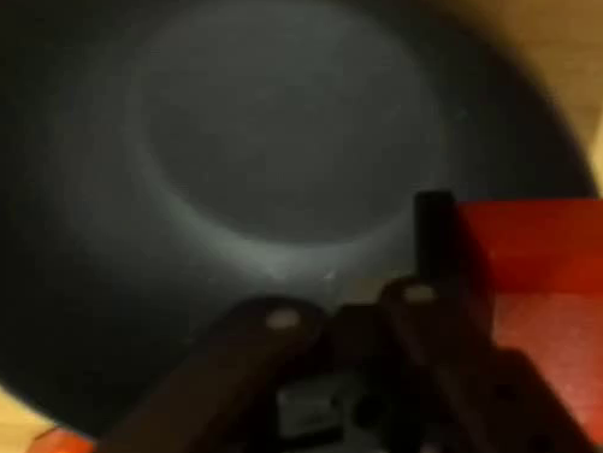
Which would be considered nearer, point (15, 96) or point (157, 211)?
point (15, 96)

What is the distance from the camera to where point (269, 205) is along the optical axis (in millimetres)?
279

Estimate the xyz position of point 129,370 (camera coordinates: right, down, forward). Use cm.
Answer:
(-4.7, 3.9, 25.6)

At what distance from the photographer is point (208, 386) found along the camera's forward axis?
10.6cm

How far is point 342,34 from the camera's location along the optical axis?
9.44 inches

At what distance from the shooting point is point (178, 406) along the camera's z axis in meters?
0.103

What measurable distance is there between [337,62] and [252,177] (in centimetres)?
4.9

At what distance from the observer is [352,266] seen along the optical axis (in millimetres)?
287

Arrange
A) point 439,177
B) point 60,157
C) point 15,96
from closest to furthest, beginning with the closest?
point 15,96, point 60,157, point 439,177

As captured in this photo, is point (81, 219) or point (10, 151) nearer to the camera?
point (10, 151)

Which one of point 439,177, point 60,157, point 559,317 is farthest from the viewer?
point 439,177

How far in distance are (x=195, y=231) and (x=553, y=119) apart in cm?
13.2

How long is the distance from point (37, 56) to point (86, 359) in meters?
0.083

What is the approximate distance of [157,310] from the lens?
26.8 cm

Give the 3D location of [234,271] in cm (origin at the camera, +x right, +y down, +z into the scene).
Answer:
(-2.1, 1.4, 28.5)

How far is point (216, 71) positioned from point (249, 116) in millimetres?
17

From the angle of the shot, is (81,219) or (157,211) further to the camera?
(157,211)

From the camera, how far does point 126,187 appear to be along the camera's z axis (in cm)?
26.2

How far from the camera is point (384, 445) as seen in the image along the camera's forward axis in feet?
0.400

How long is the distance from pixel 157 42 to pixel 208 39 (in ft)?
0.045

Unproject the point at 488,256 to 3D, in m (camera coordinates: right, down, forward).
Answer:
(0.030, 0.005, 0.141)

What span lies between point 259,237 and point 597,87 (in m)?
0.115

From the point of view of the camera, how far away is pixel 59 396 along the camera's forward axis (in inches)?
9.54
